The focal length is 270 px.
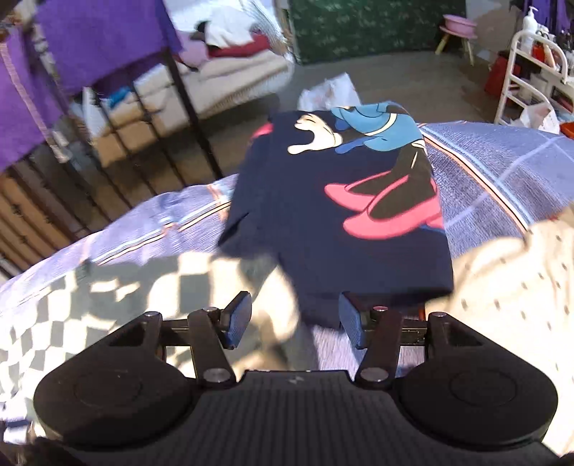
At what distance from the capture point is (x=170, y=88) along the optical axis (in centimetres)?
108.4

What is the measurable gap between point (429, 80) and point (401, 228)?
1.813m

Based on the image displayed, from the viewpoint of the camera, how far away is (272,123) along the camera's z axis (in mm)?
307

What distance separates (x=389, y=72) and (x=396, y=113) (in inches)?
68.53

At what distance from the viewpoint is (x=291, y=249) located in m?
0.227

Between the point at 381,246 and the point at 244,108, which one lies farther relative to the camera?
the point at 244,108

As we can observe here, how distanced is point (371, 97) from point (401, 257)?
1.450 metres

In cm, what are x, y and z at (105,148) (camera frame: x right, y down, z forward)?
(-91.9, -42.5, 100.0)

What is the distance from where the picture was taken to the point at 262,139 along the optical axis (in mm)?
303

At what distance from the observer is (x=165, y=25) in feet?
1.418

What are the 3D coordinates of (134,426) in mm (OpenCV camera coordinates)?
(-31, 37, 35)

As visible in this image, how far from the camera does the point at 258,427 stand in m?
0.041

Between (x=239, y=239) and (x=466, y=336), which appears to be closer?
(x=466, y=336)

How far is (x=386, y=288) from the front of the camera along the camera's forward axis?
0.197 meters

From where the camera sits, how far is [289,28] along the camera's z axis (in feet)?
5.193

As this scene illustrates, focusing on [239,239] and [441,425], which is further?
[239,239]

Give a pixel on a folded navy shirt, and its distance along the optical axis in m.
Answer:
(323, 215), 0.243 m

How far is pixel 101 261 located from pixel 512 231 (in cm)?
54.1
